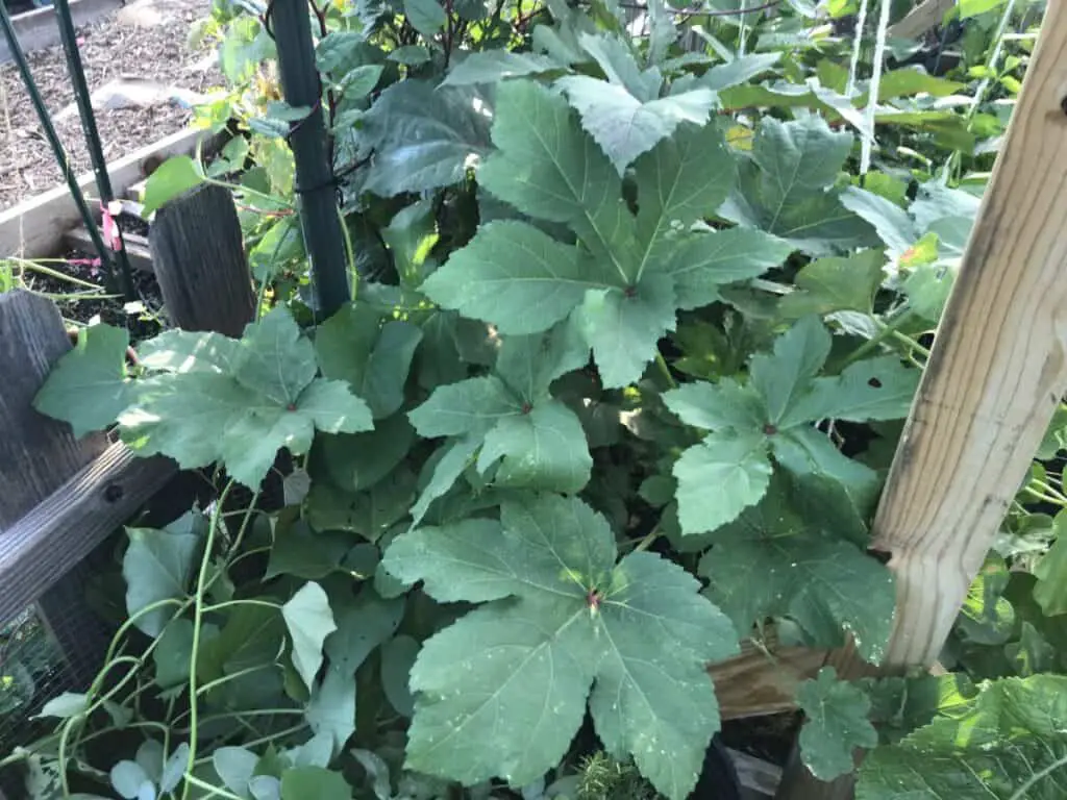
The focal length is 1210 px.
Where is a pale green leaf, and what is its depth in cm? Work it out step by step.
Location: (557, 172)
Opposite edges: (497, 89), (634, 272)
Apparent size = √((634 − 497)² + (272 − 89)²) = 229 px
True size ≈ 18.8 cm
Distance = focal length × true size / apparent size = 1210 × 18.8 / 229 = 99.3 cm
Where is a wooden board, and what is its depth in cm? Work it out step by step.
Location: (763, 678)
Opposite edges: (716, 696), (825, 654)
Apparent size = √((825 − 716)² + (696 − 654)²) = 117 px
True size ≈ 10.7 cm
Distance = focal length × true size / apparent size = 1210 × 10.7 / 117 = 110.7 cm
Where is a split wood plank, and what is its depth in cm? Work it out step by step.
Location: (203, 261)
Opposite edges: (188, 191), (218, 331)
Apparent size = √((218 − 188)² + (331 − 191)²) = 143 px
True size ≈ 14.2 cm
Distance = focal length × true size / apparent size = 1210 × 14.2 / 143 = 120.2 cm
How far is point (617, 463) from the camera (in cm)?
117.6
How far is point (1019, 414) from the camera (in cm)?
88.6
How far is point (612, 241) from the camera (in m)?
1.014
